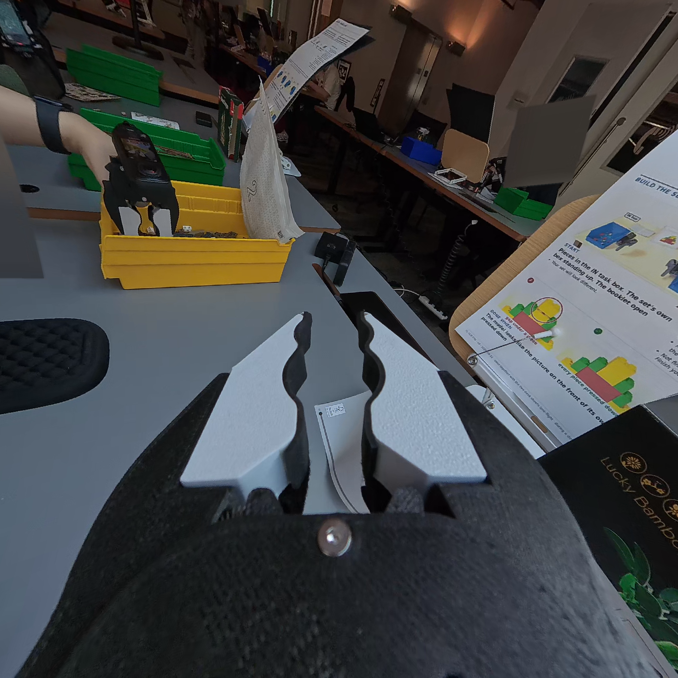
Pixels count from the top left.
[request] Distance of the yellow bin at pixel [190, 262] relative to the black padded mat at pixel [44, 361] in centimeters?
[reply] 22.7 centimetres
[request] Measure the paper sheet at pixel [341, 451] to the grey table at pixel [165, 348], straight line. (Unit: centimeters)
[reply] 28.5 centimetres
[request] When you look at this picture and think about how far things are from the camera, which would you say is nearer, the black set box at pixel [631, 513] or the white numbered bag at pixel [266, 183]?
[reply] The black set box
[request] Work out how far the paper sheet at pixel [341, 451] is from the camera's viewpoint. (Unit: centimeters)
[reply] 36.8 centimetres
[request] Order the black padded mat at pixel [44, 361] and the yellow bin at pixel [190, 262] by distance to the camera: which is closest?
[reply] The black padded mat
[request] What distance separates the black set box at pixel [631, 513] from the white numbered bag at pixel [266, 183] in centimeters?
[reply] 59.1 centimetres
[request] Camera distance of the spot at pixel [324, 76] in centimeters?
[reply] 365.4 centimetres
